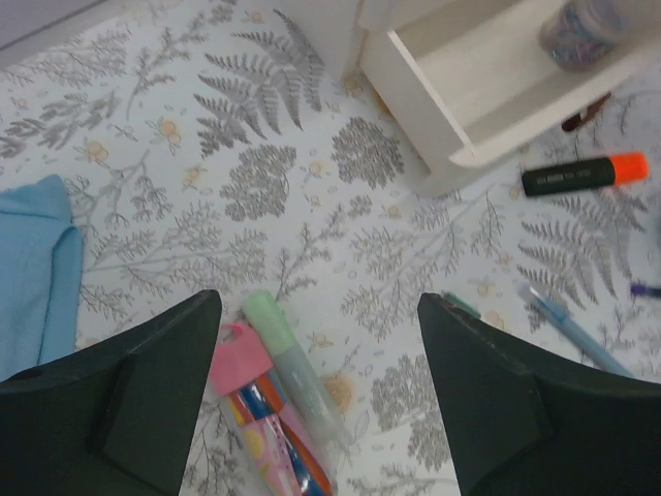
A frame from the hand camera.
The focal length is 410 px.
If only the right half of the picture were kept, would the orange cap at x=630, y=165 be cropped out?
no
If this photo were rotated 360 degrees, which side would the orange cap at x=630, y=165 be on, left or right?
right
